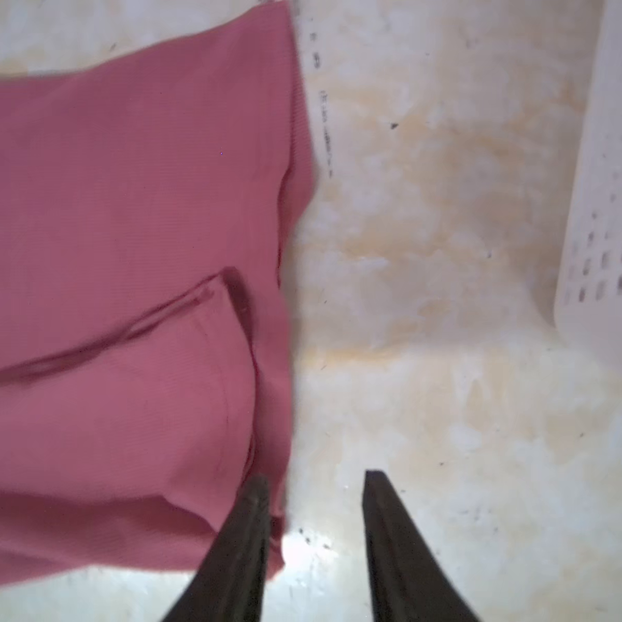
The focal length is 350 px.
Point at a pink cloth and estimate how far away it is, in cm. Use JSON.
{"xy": [52, 385], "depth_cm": 17.5}
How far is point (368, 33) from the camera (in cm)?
18.0
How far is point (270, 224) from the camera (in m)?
0.178
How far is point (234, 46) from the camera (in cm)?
18.1
